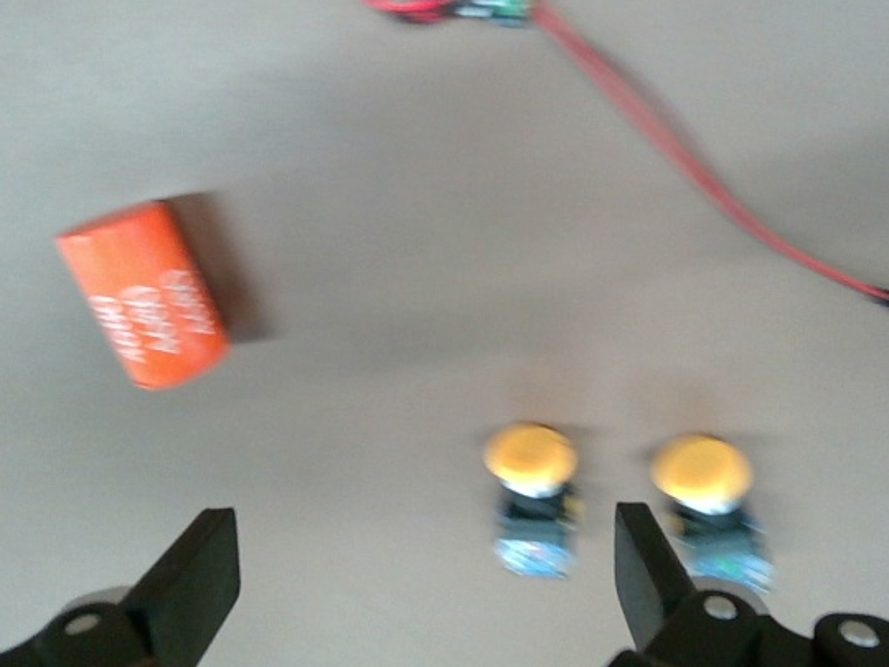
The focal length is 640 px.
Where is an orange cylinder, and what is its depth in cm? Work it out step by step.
Pixel: (129, 261)
Edge pixels: (108, 215), (184, 380)
Size in pixels = √((184 − 108)² + (380 − 215)²) = 182 px
Physical size ≈ 8.4 cm
Distance = focal length × physical size / size in pixels = 640 × 8.4 / 182 = 29.5 cm
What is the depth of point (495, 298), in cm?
30.2
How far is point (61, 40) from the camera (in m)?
0.283
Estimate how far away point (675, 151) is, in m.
0.260
